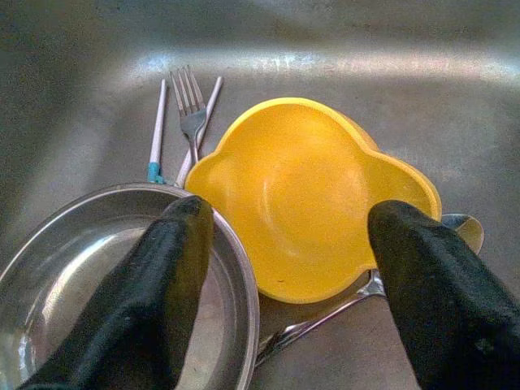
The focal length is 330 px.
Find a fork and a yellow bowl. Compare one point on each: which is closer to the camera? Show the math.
Fork: at (188, 106), depth ≈ 26.0 cm
Yellow bowl: at (305, 200), depth ≈ 19.3 cm
Compare the depths: 19.3 < 26.0
Closer to the camera: yellow bowl
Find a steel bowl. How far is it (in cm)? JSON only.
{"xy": [80, 280], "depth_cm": 20.2}
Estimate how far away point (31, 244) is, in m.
0.194
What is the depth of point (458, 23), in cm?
21.8
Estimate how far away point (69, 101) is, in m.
0.247
